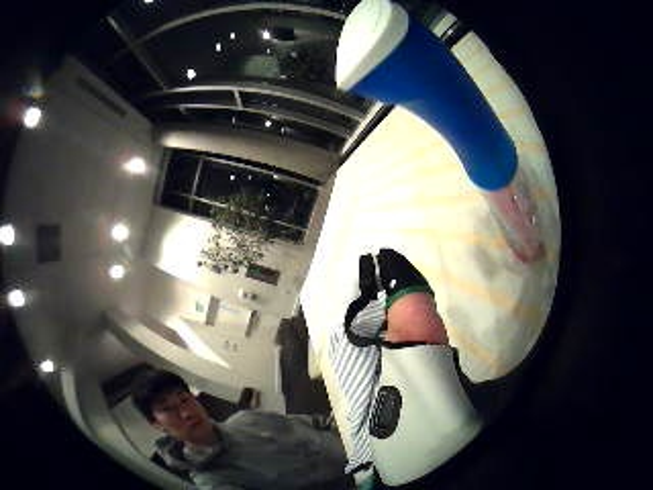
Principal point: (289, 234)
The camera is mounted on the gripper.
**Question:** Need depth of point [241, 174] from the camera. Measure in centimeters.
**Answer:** roughly 330.3 cm

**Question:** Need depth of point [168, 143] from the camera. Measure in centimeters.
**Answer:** roughly 216.7 cm

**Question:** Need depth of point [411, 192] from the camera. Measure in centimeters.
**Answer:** roughly 28.3 cm

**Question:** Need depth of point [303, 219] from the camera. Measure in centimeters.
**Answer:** roughly 349.3 cm

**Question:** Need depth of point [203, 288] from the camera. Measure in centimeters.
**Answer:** roughly 306.3 cm

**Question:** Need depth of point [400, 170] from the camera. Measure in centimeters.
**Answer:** roughly 33.3 cm

